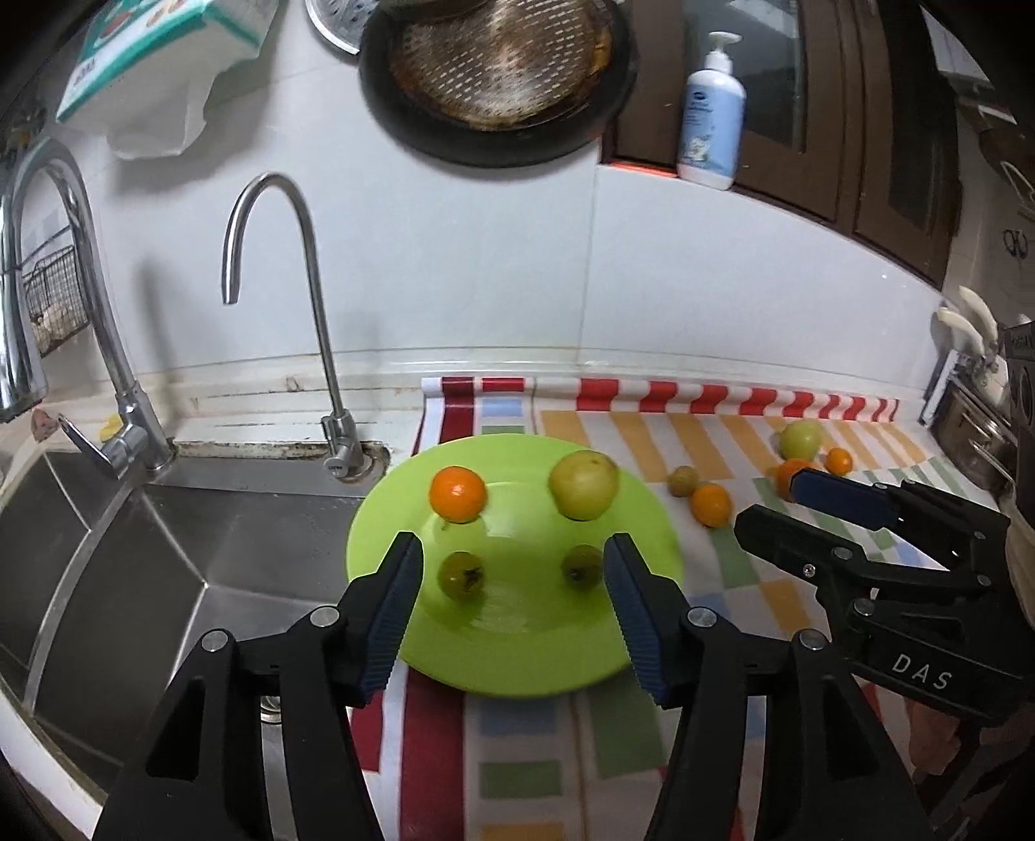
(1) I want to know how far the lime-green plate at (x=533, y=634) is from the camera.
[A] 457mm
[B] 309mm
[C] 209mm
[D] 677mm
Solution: C
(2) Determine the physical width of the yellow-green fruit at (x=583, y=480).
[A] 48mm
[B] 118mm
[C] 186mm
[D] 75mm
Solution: A
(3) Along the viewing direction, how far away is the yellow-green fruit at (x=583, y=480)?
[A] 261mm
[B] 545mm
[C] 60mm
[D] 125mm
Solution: A
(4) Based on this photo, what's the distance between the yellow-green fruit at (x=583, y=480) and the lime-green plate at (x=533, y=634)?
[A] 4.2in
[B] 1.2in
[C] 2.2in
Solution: A
